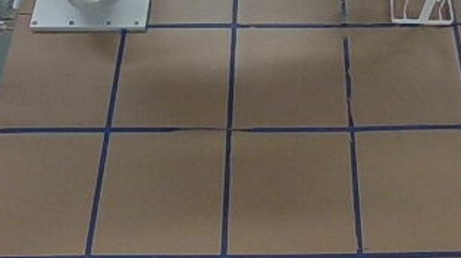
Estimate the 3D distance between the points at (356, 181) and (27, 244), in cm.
59.8
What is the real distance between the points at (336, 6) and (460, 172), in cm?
43.2
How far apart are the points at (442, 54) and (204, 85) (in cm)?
50.2
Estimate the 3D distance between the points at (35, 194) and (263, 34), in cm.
53.9
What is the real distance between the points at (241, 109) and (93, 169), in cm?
30.2
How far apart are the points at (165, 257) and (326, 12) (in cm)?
59.3
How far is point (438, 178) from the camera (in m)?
1.008
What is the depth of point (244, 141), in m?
1.053
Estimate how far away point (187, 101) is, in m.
1.094
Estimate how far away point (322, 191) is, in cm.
100.2
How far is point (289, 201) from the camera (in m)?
0.995
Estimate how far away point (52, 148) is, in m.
1.049
